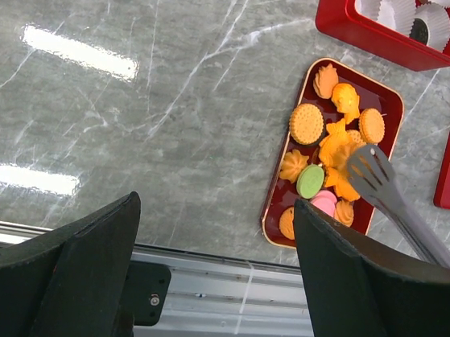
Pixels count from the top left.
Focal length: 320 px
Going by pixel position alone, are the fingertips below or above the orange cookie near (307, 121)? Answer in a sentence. The fingertips appear below the orange cookie near (307, 121) in the photo.
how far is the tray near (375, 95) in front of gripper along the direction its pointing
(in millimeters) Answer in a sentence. Only counting the approach direction, the tray near (375, 95) is forward of the fingertip plane by 274 millimeters.
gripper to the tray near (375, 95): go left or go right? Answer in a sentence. Horizontally, the tray near (375, 95) is offset from the gripper to the right.
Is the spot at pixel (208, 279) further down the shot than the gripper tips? Yes.
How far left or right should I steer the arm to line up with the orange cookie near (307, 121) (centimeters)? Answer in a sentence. The lateral move that lines the hand up with the orange cookie near (307, 121) is 10 centimeters to the right.
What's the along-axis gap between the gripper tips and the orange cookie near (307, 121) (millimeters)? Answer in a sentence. The approach-axis offset between the TCP and the orange cookie near (307, 121) is 196 millimeters.
